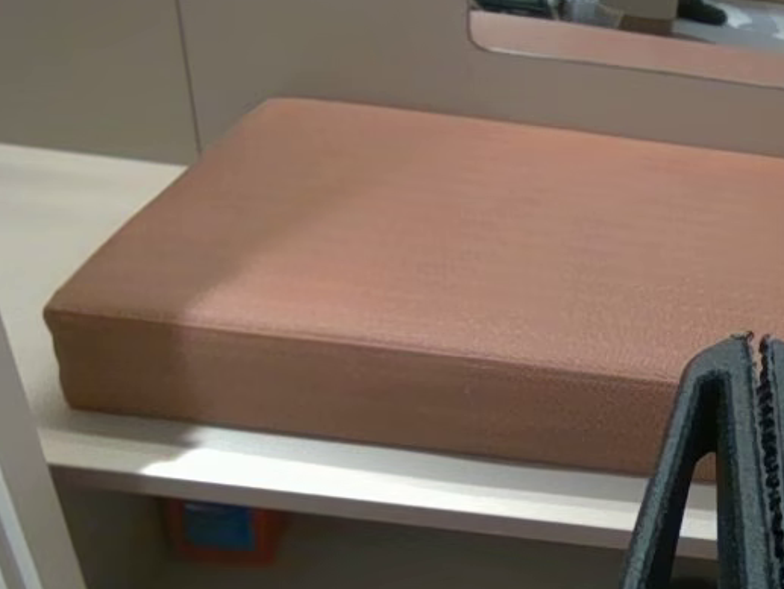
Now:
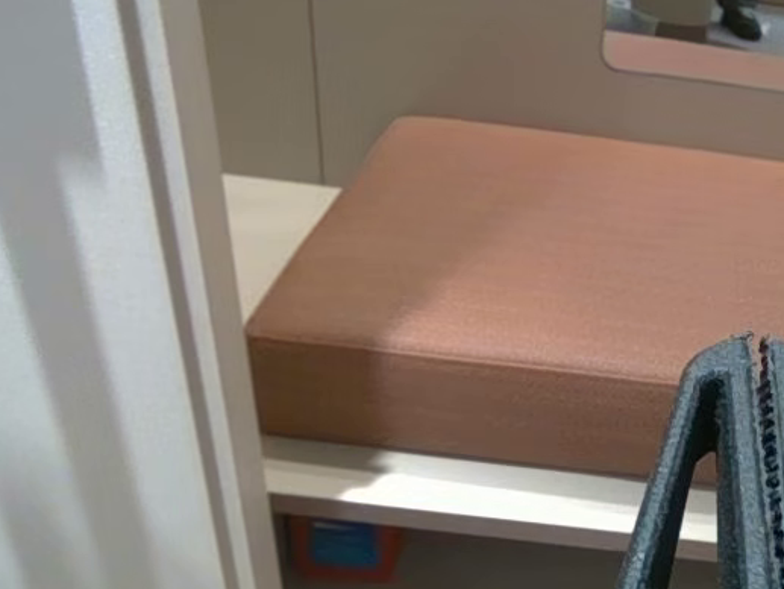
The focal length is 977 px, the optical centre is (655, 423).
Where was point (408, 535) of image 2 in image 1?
[282, 517]
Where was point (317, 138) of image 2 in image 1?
[191, 119]
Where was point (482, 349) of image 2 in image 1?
[282, 323]
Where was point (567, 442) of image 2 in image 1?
[375, 418]
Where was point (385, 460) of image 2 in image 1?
[196, 435]
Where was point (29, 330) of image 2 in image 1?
out of view
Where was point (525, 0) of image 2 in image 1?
out of view
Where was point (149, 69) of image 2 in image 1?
out of view
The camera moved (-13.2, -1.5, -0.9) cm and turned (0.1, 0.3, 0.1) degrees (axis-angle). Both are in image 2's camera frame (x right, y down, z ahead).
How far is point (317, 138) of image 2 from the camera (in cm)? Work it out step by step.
In image 1: (191, 119)
Lens distortion: small
Without the rotation = (191, 119) rotated by (-0.1, -0.3, -0.1) degrees = (184, 121)
Disparity in x = 184 - 317 = -133 px
Pixels from centre = 184 - 655 = -471 px
Depth = (focal length × move right - pixels from centre × move ahead) / disparity = (977 × (-13.2) - (-471) × (-0.9)) / (-133) = (-12896.4 - 423.9) / (-133) = -13320.3 / (-133) = 100.2 cm
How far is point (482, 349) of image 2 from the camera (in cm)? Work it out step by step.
In image 1: (282, 323)
Lens distortion: small
Without the rotation = (282, 323) rotated by (-0.1, -0.3, -0.1) degrees = (276, 325)
Disparity in x = 276 - 482 = -206 px
Pixels from centre = 276 - 655 = -379 px
Depth = (focal length × move right - pixels from centre × move ahead) / disparity = (977 × (-13.2) - (-379) × (-0.9)) / (-206) = (-12896.4 - 341.1) / (-206) = -13237.5 / (-206) = 64.3 cm
